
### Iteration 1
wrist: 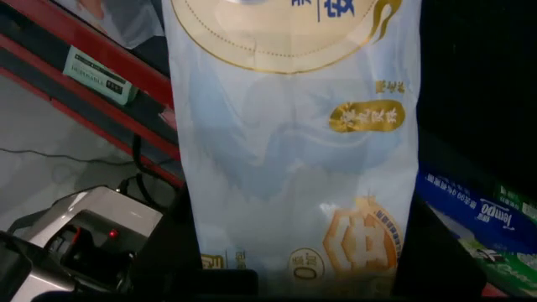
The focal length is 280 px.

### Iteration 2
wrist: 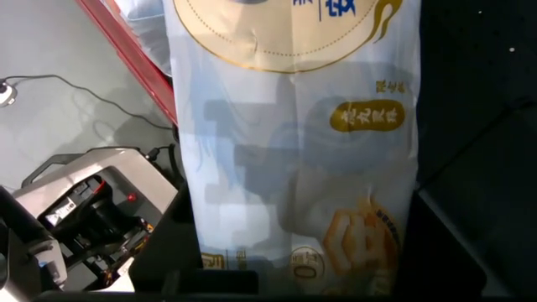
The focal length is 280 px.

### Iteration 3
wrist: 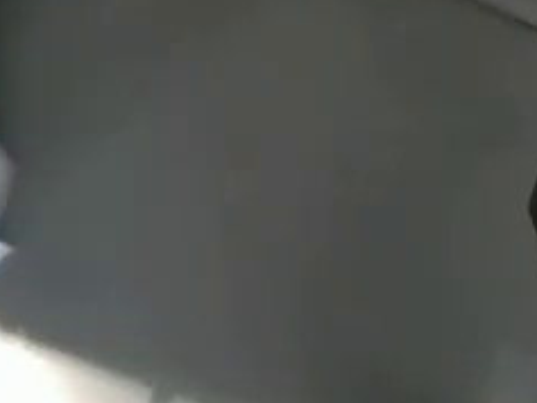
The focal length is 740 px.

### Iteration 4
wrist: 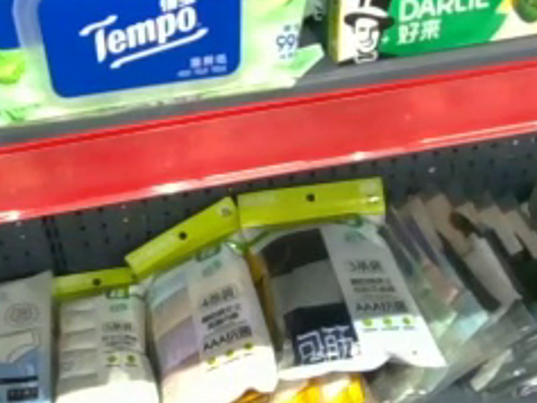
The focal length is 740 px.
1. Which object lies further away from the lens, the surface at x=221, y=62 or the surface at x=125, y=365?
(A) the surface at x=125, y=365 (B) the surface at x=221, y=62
A
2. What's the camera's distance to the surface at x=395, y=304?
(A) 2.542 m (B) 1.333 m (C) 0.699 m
C
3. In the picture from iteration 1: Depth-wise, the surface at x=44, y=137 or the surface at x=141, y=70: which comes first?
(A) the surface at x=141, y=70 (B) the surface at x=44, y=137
A
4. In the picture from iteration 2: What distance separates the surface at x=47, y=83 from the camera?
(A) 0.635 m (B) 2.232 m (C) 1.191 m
C
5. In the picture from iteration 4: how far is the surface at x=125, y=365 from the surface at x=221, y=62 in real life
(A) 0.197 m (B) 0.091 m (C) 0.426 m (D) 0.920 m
C
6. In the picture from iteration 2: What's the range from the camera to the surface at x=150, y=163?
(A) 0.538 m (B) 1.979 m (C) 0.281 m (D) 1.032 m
D
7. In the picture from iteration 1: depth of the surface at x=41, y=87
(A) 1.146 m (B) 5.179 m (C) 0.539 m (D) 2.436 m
A
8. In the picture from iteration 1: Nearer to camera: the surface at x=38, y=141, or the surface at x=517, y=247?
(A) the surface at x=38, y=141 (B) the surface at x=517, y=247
B
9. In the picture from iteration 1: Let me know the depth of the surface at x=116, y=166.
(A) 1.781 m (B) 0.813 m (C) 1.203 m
C
